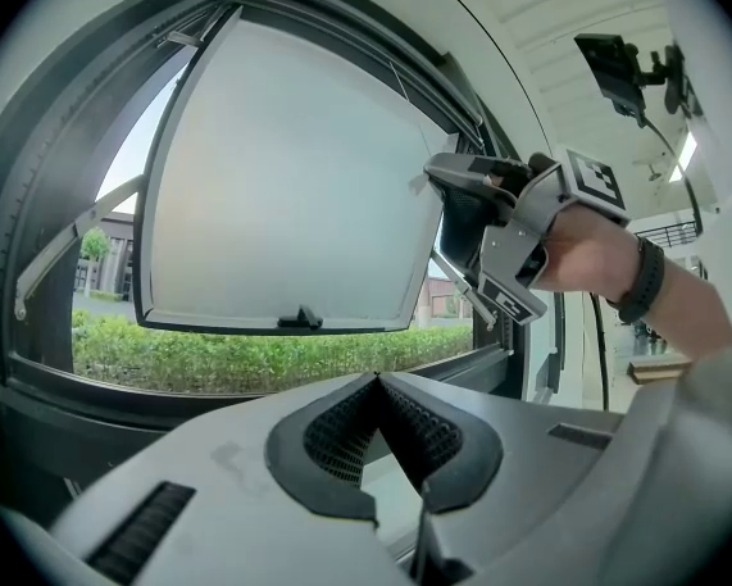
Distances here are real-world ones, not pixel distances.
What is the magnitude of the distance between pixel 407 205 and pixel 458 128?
36.3cm

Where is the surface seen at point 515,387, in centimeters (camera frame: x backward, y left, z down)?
(-40.2, -38.5, 25.5)

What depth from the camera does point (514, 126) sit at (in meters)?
0.955

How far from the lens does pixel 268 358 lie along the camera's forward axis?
1.038 meters

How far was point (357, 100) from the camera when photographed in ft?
1.256

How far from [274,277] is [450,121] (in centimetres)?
75.2

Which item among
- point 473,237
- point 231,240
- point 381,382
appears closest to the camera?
point 381,382

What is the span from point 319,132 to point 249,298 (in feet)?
1.436

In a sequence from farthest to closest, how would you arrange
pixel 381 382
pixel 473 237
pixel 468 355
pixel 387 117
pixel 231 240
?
pixel 387 117 → pixel 231 240 → pixel 468 355 → pixel 473 237 → pixel 381 382

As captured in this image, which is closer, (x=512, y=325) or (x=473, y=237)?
(x=473, y=237)

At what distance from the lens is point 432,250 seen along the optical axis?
2.091ft

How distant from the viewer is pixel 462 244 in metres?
0.174

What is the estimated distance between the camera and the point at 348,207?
482 mm

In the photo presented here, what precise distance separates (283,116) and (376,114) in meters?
0.261

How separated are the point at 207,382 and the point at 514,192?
1.435 m

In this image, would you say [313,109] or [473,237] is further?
[313,109]

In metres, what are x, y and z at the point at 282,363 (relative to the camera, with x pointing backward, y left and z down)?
(-1.086, 0.496, 0.425)

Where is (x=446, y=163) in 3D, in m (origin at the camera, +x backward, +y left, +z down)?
(-0.155, -0.078, -0.125)

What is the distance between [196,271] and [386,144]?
59.2cm

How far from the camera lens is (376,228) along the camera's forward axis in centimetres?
54.4

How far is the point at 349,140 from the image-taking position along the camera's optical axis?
0.420 metres

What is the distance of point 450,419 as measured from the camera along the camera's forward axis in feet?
0.192

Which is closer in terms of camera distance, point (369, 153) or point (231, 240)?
point (231, 240)
